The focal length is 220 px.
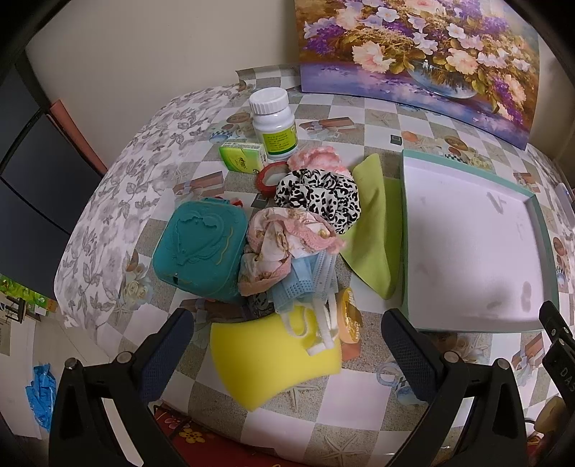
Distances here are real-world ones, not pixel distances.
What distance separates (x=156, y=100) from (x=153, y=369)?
89.6cm

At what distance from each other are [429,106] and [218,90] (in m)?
0.539

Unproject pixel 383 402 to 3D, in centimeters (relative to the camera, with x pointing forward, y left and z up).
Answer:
(16.0, -9.5, -15.2)

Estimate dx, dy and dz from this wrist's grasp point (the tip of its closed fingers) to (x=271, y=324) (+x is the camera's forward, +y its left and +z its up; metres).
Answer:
(0.021, 0.011, -0.021)

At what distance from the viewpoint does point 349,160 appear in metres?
0.291

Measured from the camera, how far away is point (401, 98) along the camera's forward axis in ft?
1.092

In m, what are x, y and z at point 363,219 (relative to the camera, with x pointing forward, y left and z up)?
(0.232, -0.085, 0.030)

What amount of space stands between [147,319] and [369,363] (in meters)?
0.266

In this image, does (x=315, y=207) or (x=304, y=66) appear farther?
(x=304, y=66)

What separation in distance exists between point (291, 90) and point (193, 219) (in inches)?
16.59

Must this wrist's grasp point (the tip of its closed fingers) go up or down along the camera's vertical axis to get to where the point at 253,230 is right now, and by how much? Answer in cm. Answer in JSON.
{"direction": "up", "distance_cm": 4.8}

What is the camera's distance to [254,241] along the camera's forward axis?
6.60 inches

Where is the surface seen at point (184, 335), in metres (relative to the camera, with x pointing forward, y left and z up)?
(0.092, 0.049, -0.042)

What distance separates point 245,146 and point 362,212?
0.570ft

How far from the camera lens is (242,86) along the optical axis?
0.450 m

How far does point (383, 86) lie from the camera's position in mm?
329

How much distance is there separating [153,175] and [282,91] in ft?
0.956

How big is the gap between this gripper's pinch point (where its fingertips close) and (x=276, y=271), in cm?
3.4

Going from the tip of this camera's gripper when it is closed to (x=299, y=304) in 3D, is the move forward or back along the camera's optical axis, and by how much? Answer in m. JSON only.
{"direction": "forward", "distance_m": 0.021}

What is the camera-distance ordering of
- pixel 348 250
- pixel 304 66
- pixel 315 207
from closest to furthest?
pixel 315 207 → pixel 348 250 → pixel 304 66

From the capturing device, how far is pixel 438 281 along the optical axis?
0.651 feet

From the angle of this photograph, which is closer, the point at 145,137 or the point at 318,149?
the point at 318,149

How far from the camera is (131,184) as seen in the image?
365mm

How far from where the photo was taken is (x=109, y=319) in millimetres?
242

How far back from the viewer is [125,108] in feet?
2.006

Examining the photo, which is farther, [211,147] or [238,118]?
[238,118]

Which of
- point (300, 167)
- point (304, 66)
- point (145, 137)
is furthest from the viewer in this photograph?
point (145, 137)
